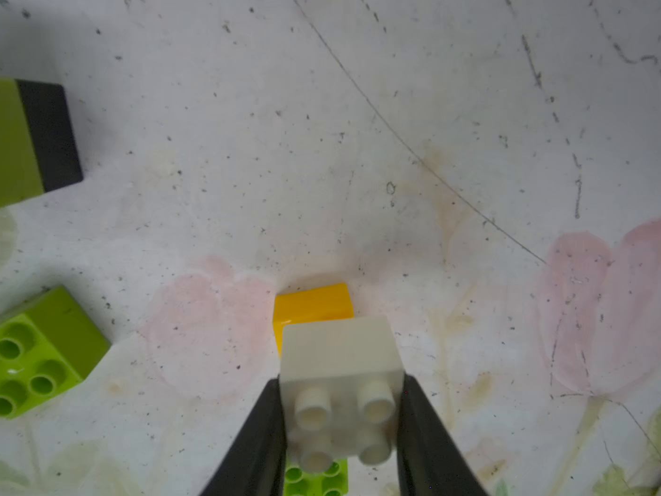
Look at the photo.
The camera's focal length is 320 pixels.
Input: Splitting the image down the middle and listing items per half, on which half's list, left or right, does the lime green lego brick @ (38, 349) appear?
1) right
2) left
Output: 2
Input: If the image is turned a quarter turn counterclockwise, does the lime green lego brick @ (38, 349) end up lower or higher than the white square studded brick @ (342, 369)?
1) lower
2) higher
Output: 1
